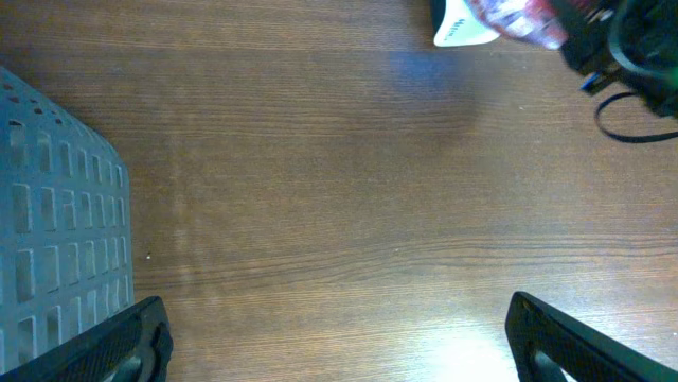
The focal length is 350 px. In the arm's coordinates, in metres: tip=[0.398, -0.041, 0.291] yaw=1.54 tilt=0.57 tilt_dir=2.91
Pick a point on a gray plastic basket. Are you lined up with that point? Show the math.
Gray plastic basket: at (67, 282)
Spot straight below the gripper: (305, 248)
Gap right in the image ≈ -0.164 m
Gap up in the image ≈ -0.014 m
Image right, in the arm's axes = (cos(yaw), sin(yaw)) = (cos(1.54), sin(1.54)) = (0.031, 1.000)
Image up, in the arm's axes = (-sin(yaw), cos(yaw)) = (-1.000, 0.031)
Move = gap right × image right + gap up × image up = -0.164 × (0.031, 1.000) + (-0.014) × (-1.000, 0.031) = (0.009, -0.164) m
Goal = tip + move = (0.398, -0.041) + (0.009, -0.164) = (0.407, -0.205) m
Distance to move = √(0.009² + (-0.164)²) = 0.164 m
Lined up (within 0.02 m)? 0.164 ≥ 0.02, so no
